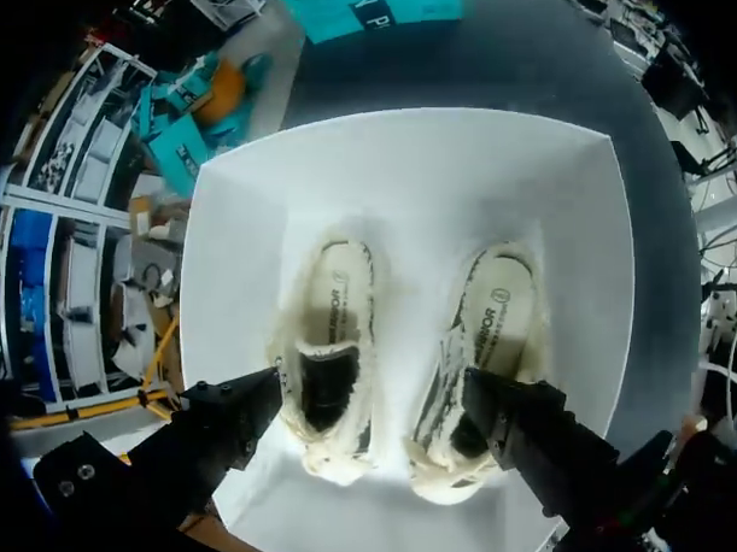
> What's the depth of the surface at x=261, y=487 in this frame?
21.7 centimetres
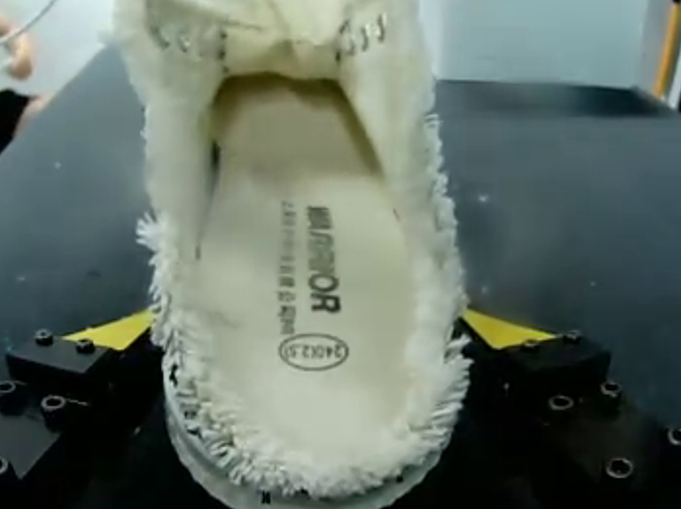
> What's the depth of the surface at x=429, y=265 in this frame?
9.7 centimetres
